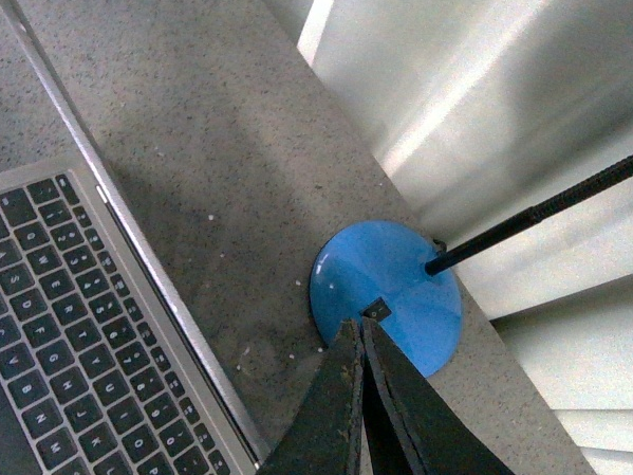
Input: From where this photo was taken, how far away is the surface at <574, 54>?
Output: about 10.1 inches
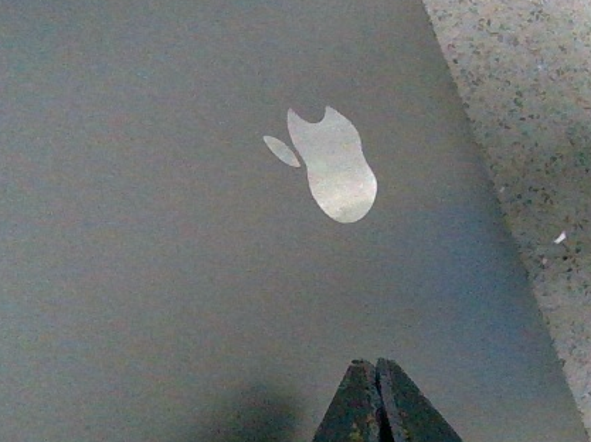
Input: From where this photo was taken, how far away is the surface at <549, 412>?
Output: about 8.1 inches
